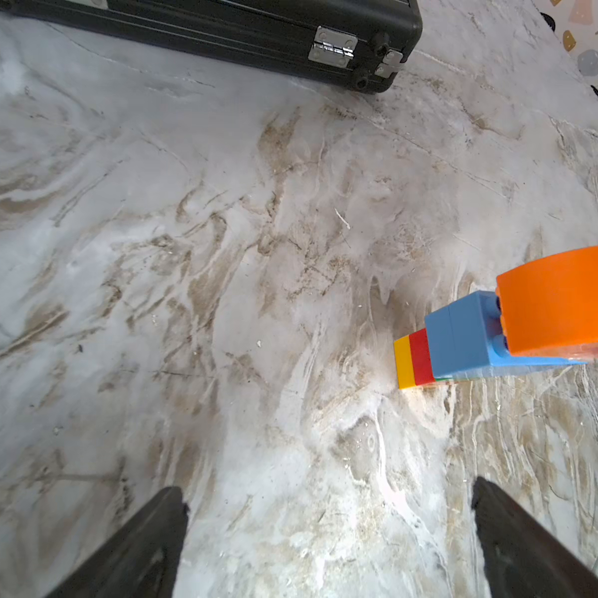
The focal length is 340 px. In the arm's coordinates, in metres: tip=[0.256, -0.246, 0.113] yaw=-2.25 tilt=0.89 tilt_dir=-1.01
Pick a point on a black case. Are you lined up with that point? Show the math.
Black case: pixel (287, 36)
Where the gripper would land if lowered straight down: (260, 473)
Gap right in the image: about -0.009 m (as if seen from straight overhead; perspective puts the point's pixel right of the landing spot)
Gap up in the image: about 0.266 m
Image right, in the arm's axes = (cos(yaw), sin(yaw)) = (cos(-2.25), sin(-2.25)) = (-0.628, -0.778)
Image up, in the arm's axes = (-sin(yaw), cos(yaw)) = (0.778, -0.628)
Move = gap right * image right + gap up * image up = -0.009 * (-0.628, -0.778) + 0.266 * (0.778, -0.628) = (0.213, -0.160) m
New position = tip + move = (0.256, -0.246) + (0.213, -0.160) = (0.469, -0.406) m
Distance to move = sqrt(0.213^2 + (-0.160)^2) = 0.266 m
Lined up (within 0.02 m)? 0.266 >= 0.02, so no
